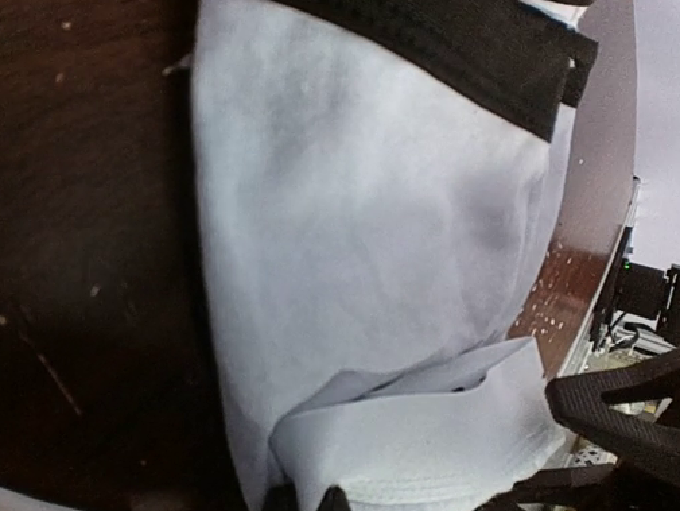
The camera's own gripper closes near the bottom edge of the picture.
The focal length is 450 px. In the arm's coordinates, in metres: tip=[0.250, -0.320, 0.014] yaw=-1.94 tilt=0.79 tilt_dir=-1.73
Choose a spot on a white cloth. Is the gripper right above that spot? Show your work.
White cloth: at (372, 204)
Spot straight below the gripper: (278, 486)
Error right in the picture ~ 0.013 m
Error up in the picture ~ 0.066 m
Picture right, in the arm's axes = (cos(yaw), sin(yaw)) = (cos(-1.94), sin(-1.94)) = (-0.361, -0.933)
Picture up, in the arm's axes = (-sin(yaw), cos(yaw)) = (0.933, -0.361)
Move = error right * picture right + error up * picture up = 0.013 * (-0.361, -0.933) + 0.066 * (0.933, -0.361) = (0.057, -0.036) m
Goal = tip + move = (0.250, -0.320) + (0.057, -0.036) = (0.307, -0.356) m
Length of the move = sqrt(0.057**2 + (-0.036)**2) = 0.067 m
Lined up (within 0.02 m)? 0.067 >= 0.02, so no
